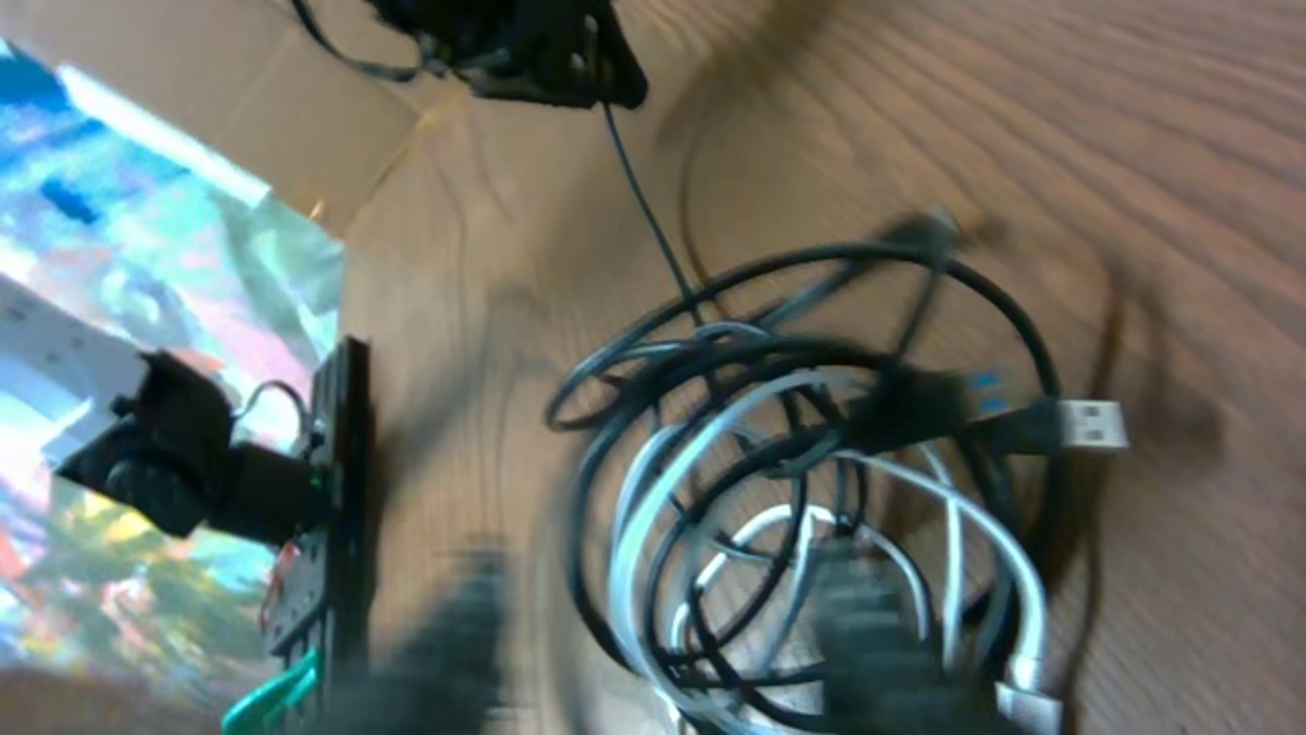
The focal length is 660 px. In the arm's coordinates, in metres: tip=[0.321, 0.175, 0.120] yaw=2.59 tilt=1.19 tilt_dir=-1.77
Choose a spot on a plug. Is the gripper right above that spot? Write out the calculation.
Plug: at (1027, 707)
Going straight down, the gripper lands at: (966, 716)
Offset right in the picture: about 0.016 m
Offset up in the picture: about 0.001 m
Picture right, in the arm's axes = (cos(yaw), sin(yaw)) = (cos(2.59), sin(2.59)) = (-0.852, 0.524)
Picture up, in the arm's axes = (-sin(yaw), cos(yaw)) = (-0.524, -0.852)
Move = offset right * picture right + offset up * picture up = 0.016 * (-0.852, 0.524) + 0.001 * (-0.524, -0.852) = (-0.014, 0.008) m
Target = tip + move = (0.321, 0.175) + (-0.014, 0.008) = (0.307, 0.183) m
Length of the move = sqrt((-0.014)^2 + 0.008^2) = 0.016 m
Lined up (within 0.02 m)? 0.016 < 0.02, so yes
